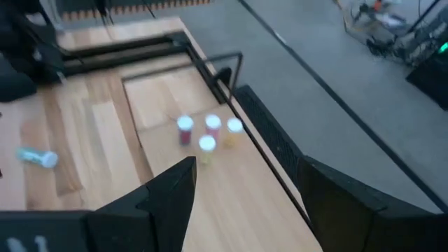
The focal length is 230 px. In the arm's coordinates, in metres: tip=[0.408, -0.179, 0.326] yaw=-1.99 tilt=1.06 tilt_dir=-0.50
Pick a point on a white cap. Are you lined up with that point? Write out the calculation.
White cap: at (207, 143)
Spot straight below the gripper: below the picture
Offset right in the picture ≈ -0.016 m
Offset up in the picture ≈ 0.161 m
Picture right, in the arm's axes = (cos(yaw), sin(yaw)) = (cos(-1.99), sin(-1.99)) = (-0.407, -0.913)
Picture up, in the arm's axes = (-sin(yaw), cos(yaw)) = (0.913, -0.407)
Move = offset right · picture right + offset up · picture up = -0.016 · (-0.407, -0.913) + 0.161 · (0.913, -0.407) = (0.154, -0.051) m
Goal = tip + move = (0.408, -0.179) + (0.154, -0.051) = (0.562, -0.230) m
Distance to move = √(0.154² + (-0.051)²) = 0.162 m
Lined up (within 0.02 m)? 0.162 ≥ 0.02, so no
